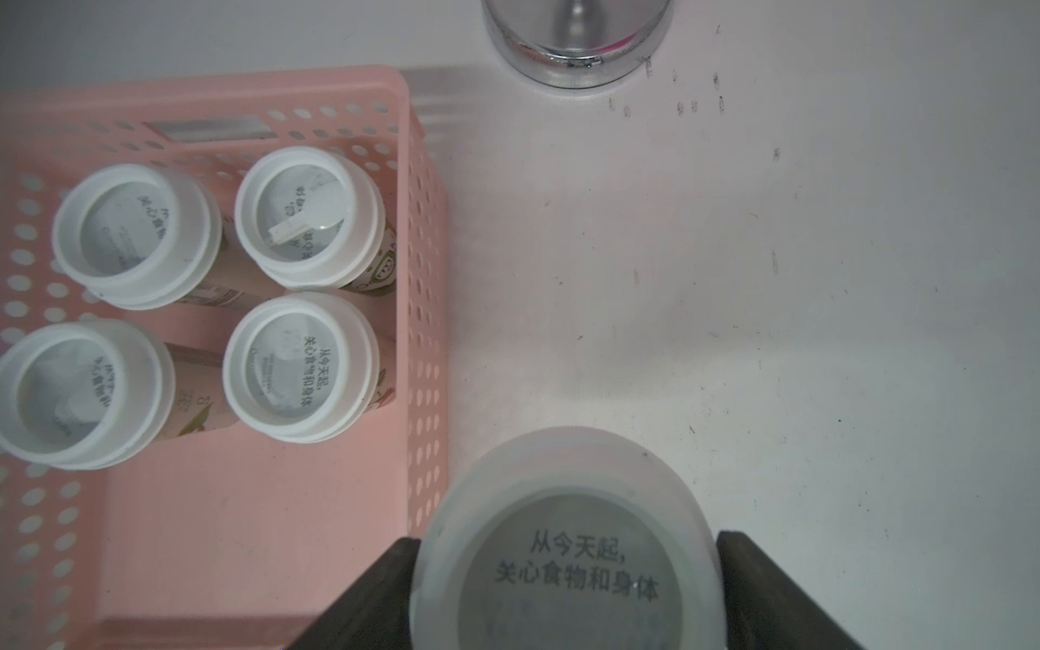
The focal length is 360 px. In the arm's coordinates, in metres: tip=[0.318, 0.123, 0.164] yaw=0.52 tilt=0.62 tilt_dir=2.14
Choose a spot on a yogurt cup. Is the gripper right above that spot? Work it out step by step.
Yogurt cup: at (142, 245)
Going straight down, the gripper lands at: (563, 549)
Gap right in the picture ≈ -0.220 m
Gap up in the picture ≈ 0.110 m
Picture right, in the arm's axes = (cos(yaw), sin(yaw)) = (cos(0.52), sin(0.52)) = (0.868, 0.497)
Picture up, in the arm's axes = (-sin(yaw), cos(yaw)) = (-0.497, 0.868)
Move = gap right × picture right + gap up × picture up = -0.220 × (0.868, 0.497) + 0.110 × (-0.497, 0.868) = (-0.246, -0.014) m
Target = tip + move = (0.318, 0.123) + (-0.246, -0.014) = (0.072, 0.109) m
Distance to move = √((-0.246)² + (-0.014)²) = 0.246 m
Lined up (within 0.02 m)? 0.246 ≥ 0.02, so no
